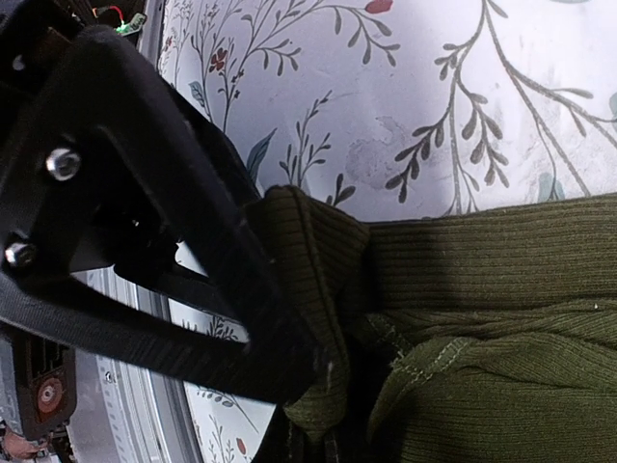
Is the gripper to the left of the ribbed olive cloth located at (466, 328) in the image? Write 1 for yes and 0 for no.

1

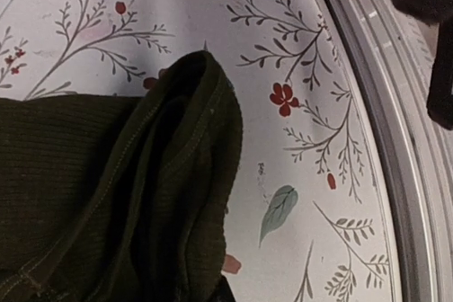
Is the gripper to the left of the ribbed olive cloth located at (67, 213) in the image? Write 1 for yes and 0 for no.

0

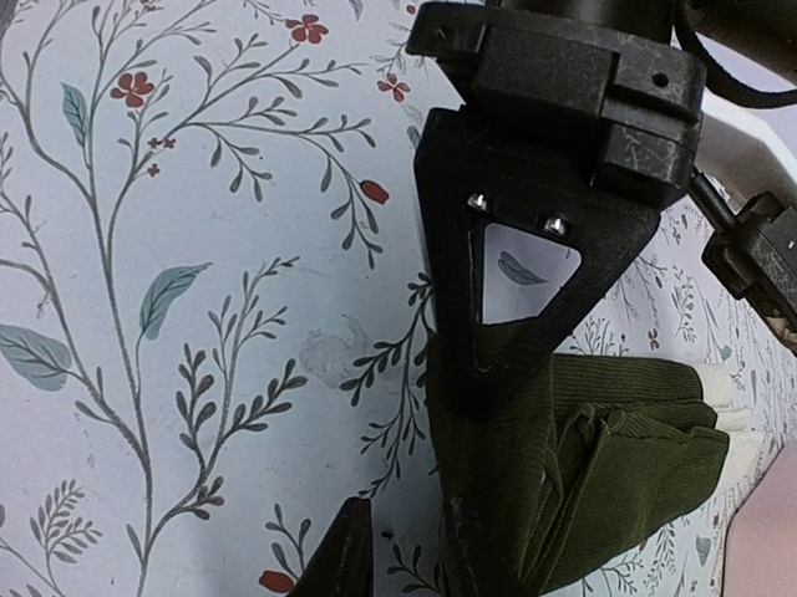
Is the gripper to the left of the ribbed olive cloth located at (604, 450) in the image? Write 1 for yes and 0 for no.

1

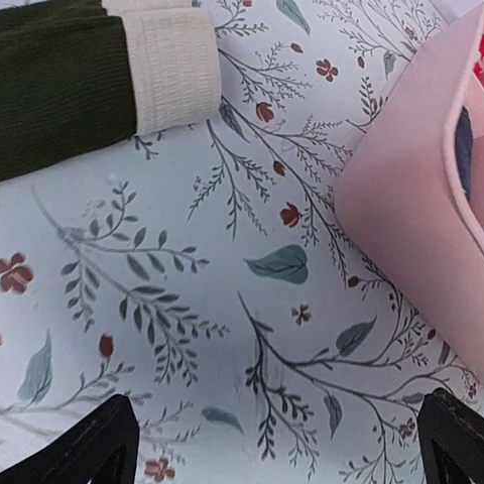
Is the gripper to the left of the olive cloth located at (57, 80) in the image? Write 1 for yes and 0 for no.

0

